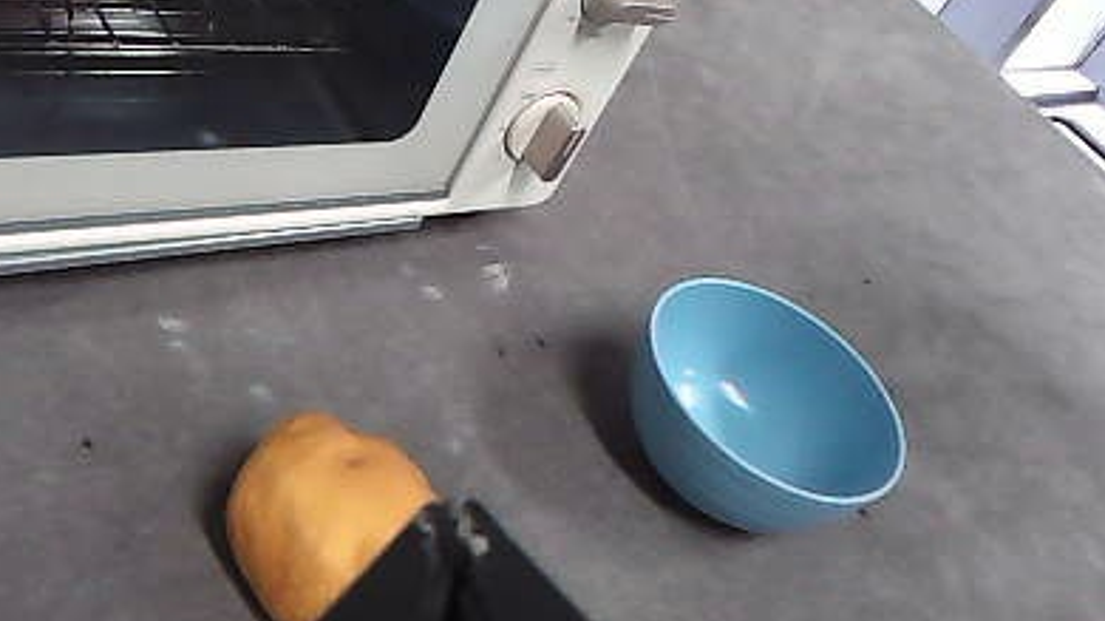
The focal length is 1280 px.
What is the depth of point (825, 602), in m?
0.540
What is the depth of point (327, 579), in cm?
40.2
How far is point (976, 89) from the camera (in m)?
1.000
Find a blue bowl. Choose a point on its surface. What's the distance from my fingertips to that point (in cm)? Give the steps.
Where the fingertips would meet: pixel (462, 594), depth ≈ 12.3 cm
Blue bowl: pixel (766, 423), depth ≈ 57.9 cm
Forward = object depth - fingertip depth = 57.9 - 12.3 = 45.6 cm
Right of the fingertips ≈ 14.0 cm
Down from the fingertips ≈ 3.3 cm
Total distance = √(forward² + right² + down²) = √(45.6² + 14.0² + 3.3²) = 47.8 cm
